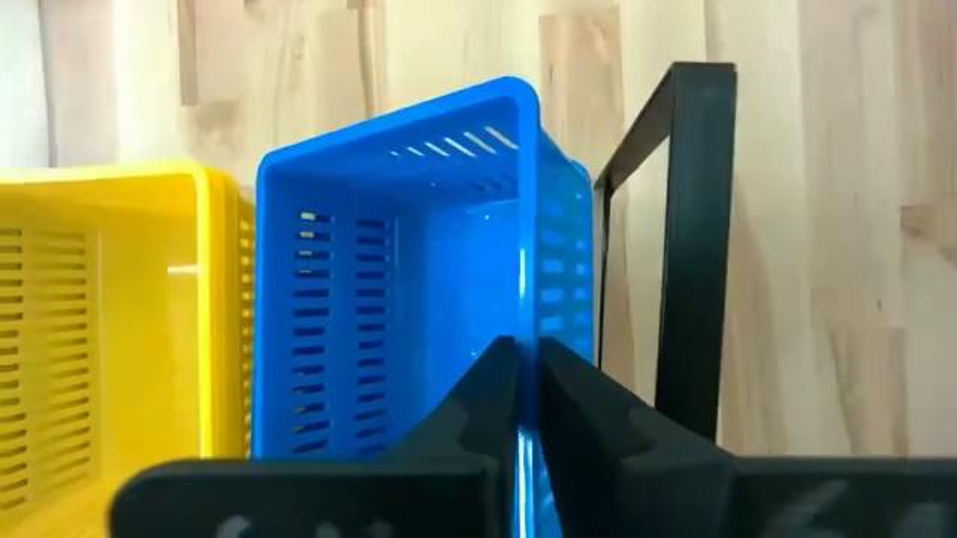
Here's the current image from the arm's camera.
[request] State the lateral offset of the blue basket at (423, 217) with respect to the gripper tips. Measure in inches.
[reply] Left 1.5 inches
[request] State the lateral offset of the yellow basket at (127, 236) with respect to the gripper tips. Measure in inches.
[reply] Left 8.6 inches
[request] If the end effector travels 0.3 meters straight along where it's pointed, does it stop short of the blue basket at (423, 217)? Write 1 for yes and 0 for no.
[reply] 0
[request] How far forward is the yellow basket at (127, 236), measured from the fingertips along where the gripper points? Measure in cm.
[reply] Approximately 17.3 centimeters
